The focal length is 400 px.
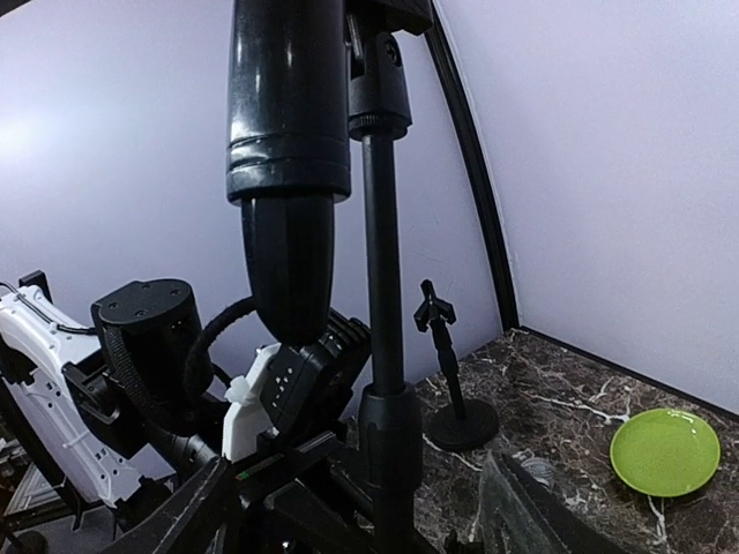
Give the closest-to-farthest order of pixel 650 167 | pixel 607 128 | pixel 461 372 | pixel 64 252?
pixel 650 167 → pixel 607 128 → pixel 64 252 → pixel 461 372

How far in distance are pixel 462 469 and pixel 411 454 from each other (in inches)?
17.08

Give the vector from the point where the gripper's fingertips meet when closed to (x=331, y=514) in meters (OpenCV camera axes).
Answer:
(-0.012, 0.051, 0.057)

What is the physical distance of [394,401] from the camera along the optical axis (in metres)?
0.13

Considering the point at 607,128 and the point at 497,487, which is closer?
the point at 497,487

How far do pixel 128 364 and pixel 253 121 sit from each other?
5.96 inches

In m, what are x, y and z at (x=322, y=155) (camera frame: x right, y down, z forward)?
(-0.008, -0.029, 0.089)

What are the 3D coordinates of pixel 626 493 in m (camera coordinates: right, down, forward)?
(0.317, 0.255, 0.346)

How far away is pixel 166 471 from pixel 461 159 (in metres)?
0.84

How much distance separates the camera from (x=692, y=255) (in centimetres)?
39.3

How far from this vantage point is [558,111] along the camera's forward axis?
0.52 m

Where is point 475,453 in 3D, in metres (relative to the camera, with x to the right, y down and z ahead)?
(0.167, 0.252, 0.516)

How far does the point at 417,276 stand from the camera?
0.76 m

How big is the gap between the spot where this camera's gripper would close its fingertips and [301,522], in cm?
7.4

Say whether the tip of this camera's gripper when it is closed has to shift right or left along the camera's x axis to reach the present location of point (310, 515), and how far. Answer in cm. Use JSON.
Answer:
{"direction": "left", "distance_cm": 2.1}

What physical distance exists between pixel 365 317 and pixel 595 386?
1.394 feet

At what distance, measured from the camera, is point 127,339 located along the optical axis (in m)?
0.18

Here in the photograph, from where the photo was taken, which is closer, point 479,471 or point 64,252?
point 479,471

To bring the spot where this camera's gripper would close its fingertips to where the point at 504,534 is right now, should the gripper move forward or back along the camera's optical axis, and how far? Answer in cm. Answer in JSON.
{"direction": "back", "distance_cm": 2.1}

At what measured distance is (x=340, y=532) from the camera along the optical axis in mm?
144

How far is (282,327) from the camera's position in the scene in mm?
101

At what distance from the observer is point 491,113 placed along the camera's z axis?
663 millimetres

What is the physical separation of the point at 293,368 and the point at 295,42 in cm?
11.0

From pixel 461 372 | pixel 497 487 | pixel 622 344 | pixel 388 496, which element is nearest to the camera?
pixel 497 487

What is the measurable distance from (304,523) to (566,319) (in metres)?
0.68

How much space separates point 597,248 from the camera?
0.56 metres

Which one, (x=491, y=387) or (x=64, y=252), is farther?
(x=491, y=387)
